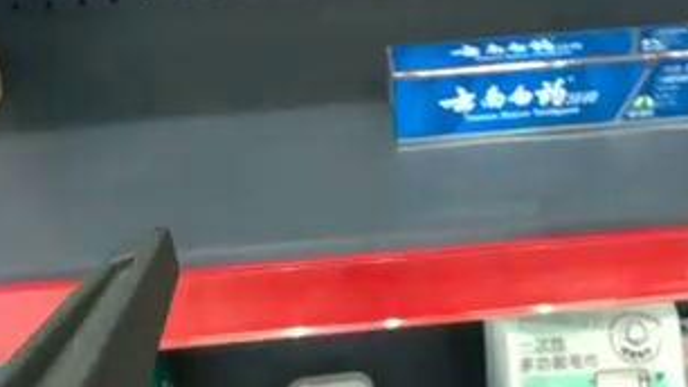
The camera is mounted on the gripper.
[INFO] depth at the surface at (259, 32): 56 centimetres
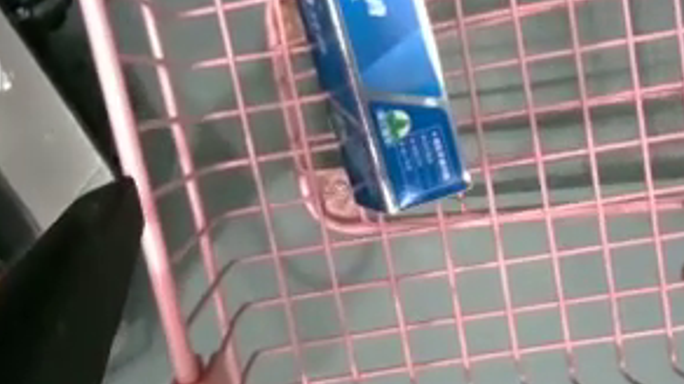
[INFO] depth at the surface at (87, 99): 81 centimetres
